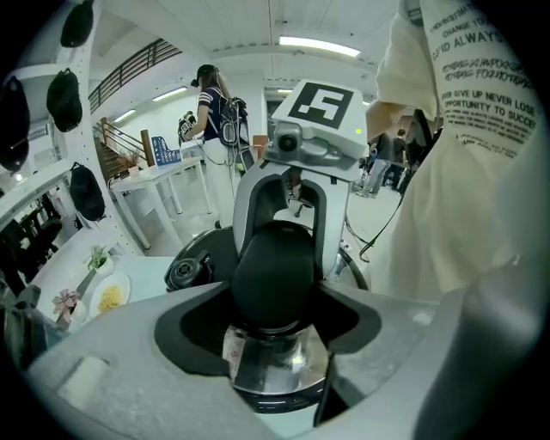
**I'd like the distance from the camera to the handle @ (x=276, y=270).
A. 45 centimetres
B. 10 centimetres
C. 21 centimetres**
B.

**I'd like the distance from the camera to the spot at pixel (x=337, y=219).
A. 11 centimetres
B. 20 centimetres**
A.

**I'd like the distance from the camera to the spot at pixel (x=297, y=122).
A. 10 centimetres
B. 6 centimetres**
A.

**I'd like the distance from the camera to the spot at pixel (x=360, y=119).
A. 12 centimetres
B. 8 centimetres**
B.

